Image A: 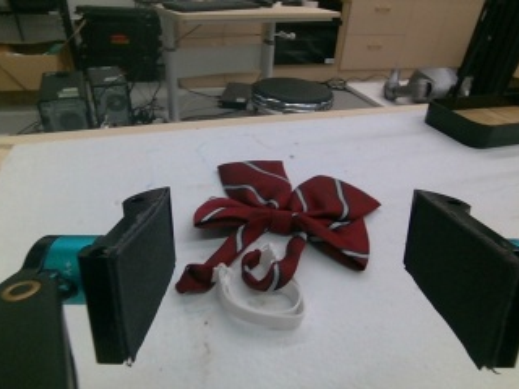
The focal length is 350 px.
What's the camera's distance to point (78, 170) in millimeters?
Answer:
About 304 mm.
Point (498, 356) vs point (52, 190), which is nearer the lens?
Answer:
Point (498, 356).
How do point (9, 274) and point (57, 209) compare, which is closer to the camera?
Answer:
Point (9, 274).
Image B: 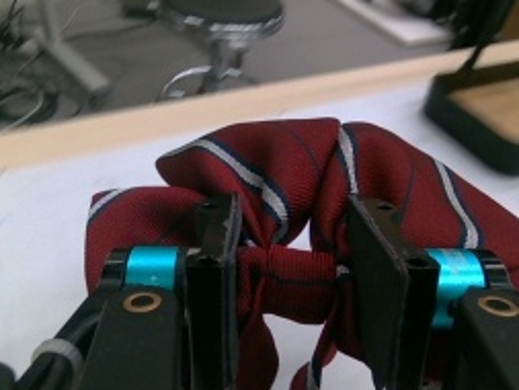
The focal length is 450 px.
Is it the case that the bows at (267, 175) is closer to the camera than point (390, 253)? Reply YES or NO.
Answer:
NO.
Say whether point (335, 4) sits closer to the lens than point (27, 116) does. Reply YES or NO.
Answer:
NO.
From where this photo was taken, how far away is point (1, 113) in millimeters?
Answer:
About 1351 mm.
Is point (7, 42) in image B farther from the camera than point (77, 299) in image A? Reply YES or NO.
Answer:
YES.
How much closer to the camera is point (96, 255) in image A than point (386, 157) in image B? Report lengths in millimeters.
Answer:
40 mm.
